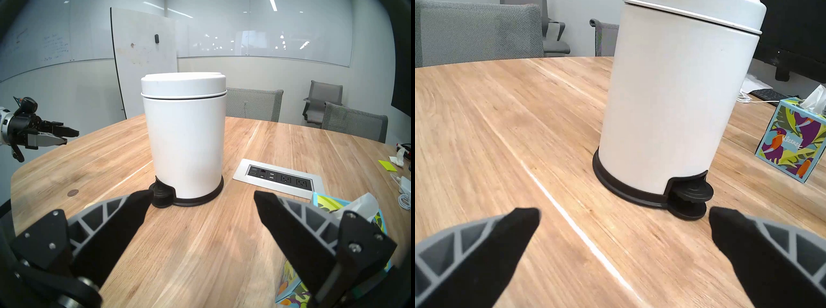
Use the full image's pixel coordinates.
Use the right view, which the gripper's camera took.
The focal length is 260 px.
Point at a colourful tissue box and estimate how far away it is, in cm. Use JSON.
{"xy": [796, 135], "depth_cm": 47.4}
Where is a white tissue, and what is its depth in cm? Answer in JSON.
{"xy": [817, 99], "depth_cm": 45.4}
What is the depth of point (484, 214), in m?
0.280
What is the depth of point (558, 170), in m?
0.374
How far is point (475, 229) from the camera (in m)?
0.079
